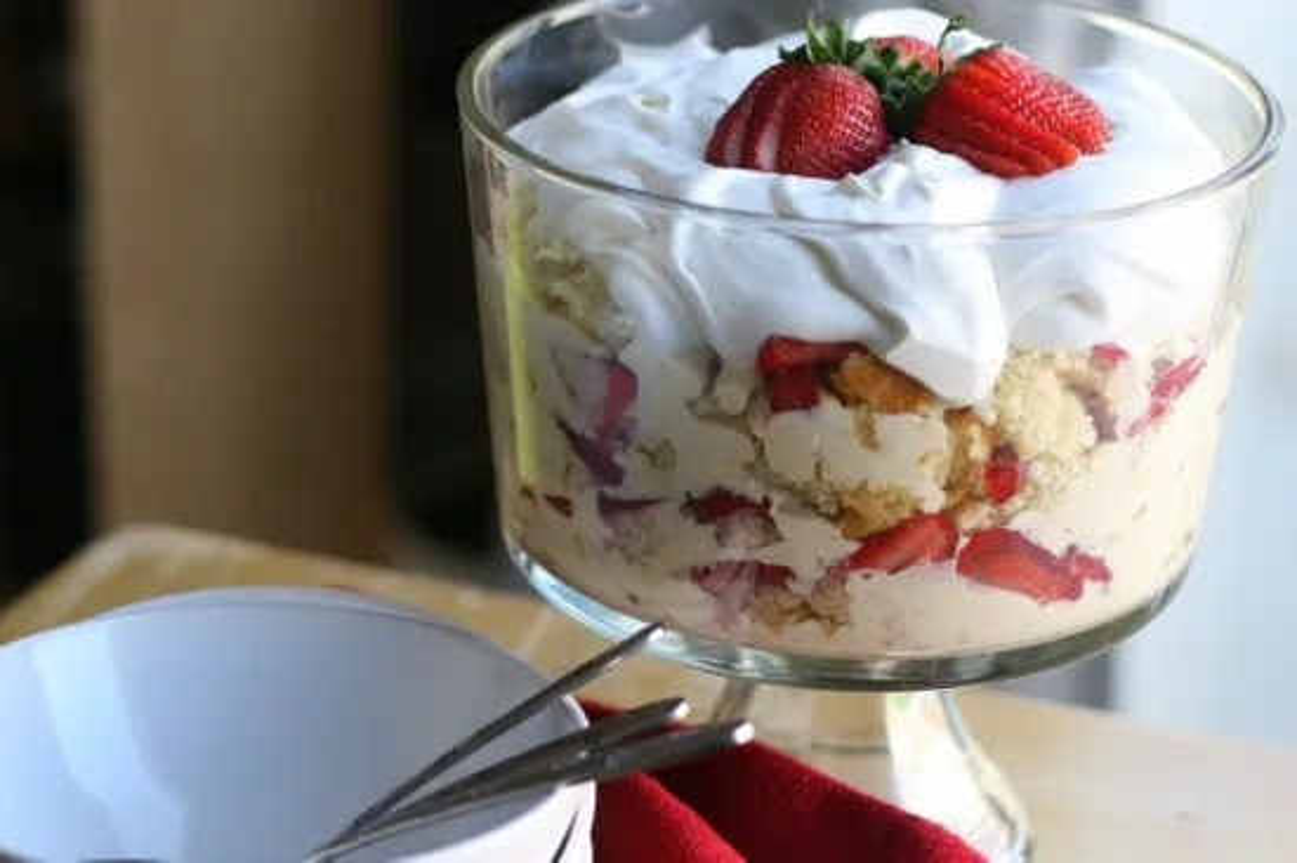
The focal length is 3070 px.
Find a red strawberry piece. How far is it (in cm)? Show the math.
Position in the image: (1010, 116)
Edges: (923, 104), (1109, 133)
Size in the image = sqrt((1109 - 923)^2 + (133 - 104)^2) = 188 px
Physical size ≈ 4.8 cm
Distance from the camera = focal length * physical size / size in the image = 3070 * 4.8 / 188 = 78.4 cm
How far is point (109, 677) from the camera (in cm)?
76.2
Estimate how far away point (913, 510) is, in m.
0.744
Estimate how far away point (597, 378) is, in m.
0.764
